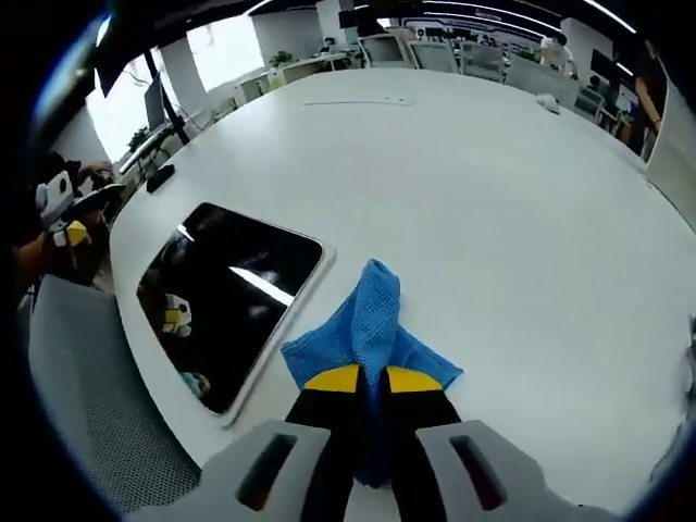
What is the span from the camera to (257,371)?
0.125 meters

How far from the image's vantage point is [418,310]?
0.139m

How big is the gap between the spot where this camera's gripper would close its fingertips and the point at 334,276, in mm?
64

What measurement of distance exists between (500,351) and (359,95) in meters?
0.587

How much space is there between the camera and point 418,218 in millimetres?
185

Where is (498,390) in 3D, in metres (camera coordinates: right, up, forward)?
(0.083, -0.075, 0.101)

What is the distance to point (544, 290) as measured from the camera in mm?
131

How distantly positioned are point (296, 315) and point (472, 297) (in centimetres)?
11.9

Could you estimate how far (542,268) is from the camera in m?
0.141

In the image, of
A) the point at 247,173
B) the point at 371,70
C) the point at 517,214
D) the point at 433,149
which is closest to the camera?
the point at 517,214

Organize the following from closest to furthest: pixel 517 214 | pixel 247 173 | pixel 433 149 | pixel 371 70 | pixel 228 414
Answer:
pixel 228 414 < pixel 517 214 < pixel 433 149 < pixel 247 173 < pixel 371 70

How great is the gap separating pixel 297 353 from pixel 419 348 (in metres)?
0.065

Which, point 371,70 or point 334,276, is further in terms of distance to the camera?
point 371,70

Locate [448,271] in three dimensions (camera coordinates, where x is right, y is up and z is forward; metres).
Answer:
(0.063, -0.006, 0.153)

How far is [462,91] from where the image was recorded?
45.0 cm

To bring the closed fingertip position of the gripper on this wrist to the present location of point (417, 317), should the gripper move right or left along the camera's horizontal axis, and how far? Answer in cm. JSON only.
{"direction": "right", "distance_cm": 2.5}

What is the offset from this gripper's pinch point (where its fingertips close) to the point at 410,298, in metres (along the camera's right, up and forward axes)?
(0.022, 0.033, 0.017)

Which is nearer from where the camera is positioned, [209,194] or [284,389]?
[284,389]

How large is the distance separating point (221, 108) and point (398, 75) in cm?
431.2

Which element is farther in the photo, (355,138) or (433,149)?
(355,138)

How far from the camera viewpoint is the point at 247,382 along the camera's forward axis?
0.396ft

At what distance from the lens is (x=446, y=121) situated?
311 mm

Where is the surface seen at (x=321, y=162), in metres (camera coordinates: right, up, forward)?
(-0.046, 0.125, 0.260)

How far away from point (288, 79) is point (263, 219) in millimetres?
3798

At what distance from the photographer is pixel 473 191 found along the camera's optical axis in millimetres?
199

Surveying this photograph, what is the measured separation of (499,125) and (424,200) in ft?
0.968

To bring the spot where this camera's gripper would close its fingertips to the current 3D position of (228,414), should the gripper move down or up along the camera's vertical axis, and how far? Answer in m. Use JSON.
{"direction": "down", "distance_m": 0.044}
